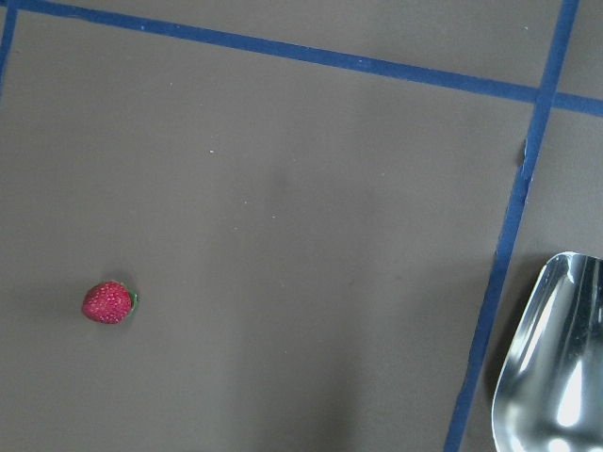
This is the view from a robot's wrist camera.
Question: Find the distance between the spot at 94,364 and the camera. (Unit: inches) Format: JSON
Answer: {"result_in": 13.3}

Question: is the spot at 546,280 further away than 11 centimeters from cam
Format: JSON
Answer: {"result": true}

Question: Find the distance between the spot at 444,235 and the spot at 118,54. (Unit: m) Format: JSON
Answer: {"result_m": 0.273}

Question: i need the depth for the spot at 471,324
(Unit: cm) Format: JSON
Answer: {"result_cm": 29.3}

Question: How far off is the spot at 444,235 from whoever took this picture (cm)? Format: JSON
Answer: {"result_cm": 29.4}

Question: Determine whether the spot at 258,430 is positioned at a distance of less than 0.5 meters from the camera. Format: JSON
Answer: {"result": true}

